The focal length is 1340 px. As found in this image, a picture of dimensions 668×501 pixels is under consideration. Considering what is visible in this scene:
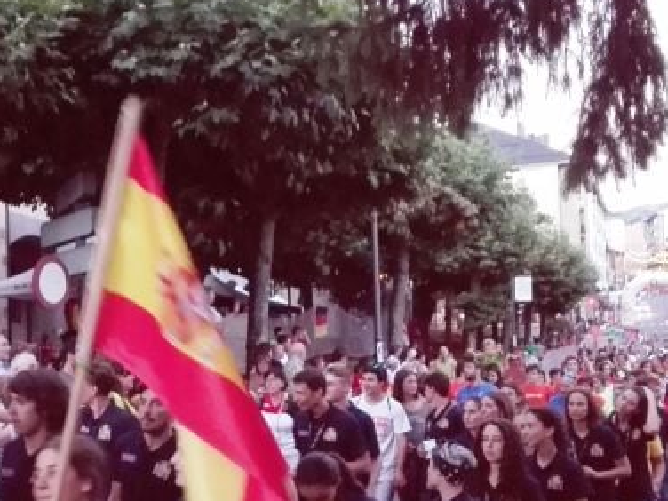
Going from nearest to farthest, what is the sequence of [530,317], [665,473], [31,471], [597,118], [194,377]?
[194,377]
[31,471]
[597,118]
[665,473]
[530,317]

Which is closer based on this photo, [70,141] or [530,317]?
[70,141]

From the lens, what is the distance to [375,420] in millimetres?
10476

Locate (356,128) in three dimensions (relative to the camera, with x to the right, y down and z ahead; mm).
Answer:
(259, -1452, 16168)

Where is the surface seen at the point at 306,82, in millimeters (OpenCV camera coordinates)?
(-309, -1852, 14911)

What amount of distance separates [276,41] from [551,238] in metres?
40.9

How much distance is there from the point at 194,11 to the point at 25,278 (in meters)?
10.9

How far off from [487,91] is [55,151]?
10008 mm

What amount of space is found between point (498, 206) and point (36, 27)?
28146 mm

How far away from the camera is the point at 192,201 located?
18427 millimetres

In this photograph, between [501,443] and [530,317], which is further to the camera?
[530,317]

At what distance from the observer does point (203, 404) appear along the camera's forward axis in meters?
3.29

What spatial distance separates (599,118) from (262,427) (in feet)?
13.9

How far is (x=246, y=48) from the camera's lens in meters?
14.8

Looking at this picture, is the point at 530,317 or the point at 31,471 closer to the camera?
the point at 31,471

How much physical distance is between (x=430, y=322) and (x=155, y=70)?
124 feet

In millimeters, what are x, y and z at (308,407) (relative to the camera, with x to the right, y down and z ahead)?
(-161, 988, 8407)

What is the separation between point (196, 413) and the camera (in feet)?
10.8

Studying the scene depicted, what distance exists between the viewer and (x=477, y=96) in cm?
719

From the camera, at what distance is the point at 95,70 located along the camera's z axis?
1534 cm

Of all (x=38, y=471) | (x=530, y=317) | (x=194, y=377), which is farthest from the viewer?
(x=530, y=317)

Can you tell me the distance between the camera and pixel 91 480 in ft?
12.8

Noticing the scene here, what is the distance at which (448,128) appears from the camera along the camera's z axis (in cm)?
735
